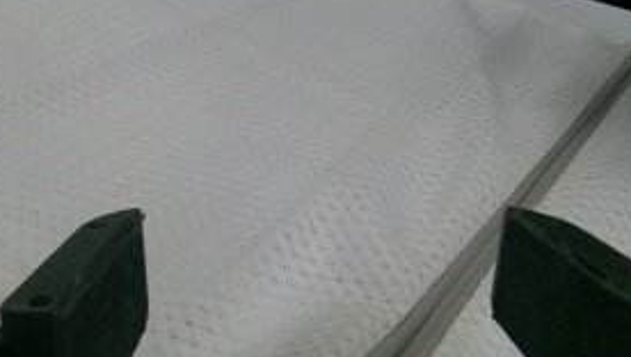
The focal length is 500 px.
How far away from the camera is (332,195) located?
0.215 m

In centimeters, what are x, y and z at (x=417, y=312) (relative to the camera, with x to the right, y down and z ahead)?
(3.6, 4.8, 17.7)

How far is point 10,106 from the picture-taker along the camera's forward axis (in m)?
0.236

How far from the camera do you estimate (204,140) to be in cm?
23.4

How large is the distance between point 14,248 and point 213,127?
10.5 centimetres

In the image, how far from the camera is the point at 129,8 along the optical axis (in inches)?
12.75

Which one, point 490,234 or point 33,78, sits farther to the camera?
point 33,78

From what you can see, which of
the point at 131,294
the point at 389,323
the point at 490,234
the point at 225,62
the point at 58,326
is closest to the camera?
the point at 58,326

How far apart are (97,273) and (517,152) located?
0.738ft

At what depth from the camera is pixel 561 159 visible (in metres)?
0.252

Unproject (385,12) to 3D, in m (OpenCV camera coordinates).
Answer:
(0.047, -0.114, 0.358)

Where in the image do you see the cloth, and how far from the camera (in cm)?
(241, 108), 25.6 cm

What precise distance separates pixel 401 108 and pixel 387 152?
3.9 cm

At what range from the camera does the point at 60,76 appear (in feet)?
0.850

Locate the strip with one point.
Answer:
[515, 200]

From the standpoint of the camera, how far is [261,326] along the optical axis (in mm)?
165

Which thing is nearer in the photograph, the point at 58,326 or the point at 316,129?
the point at 58,326

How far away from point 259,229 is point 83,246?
12.0 centimetres

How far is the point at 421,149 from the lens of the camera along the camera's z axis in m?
0.247
